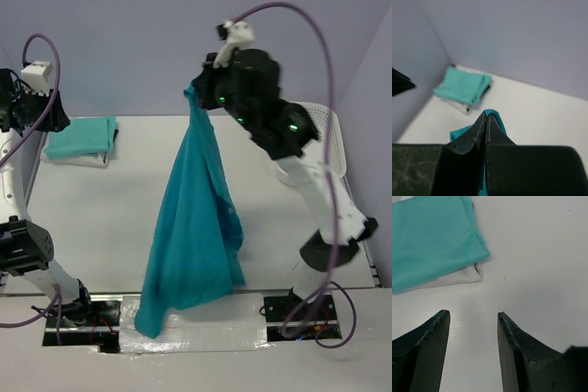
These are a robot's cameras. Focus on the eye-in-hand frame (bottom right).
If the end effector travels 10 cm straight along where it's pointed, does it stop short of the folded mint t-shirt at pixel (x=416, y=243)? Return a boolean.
True
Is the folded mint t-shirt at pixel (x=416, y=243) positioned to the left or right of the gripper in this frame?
Left
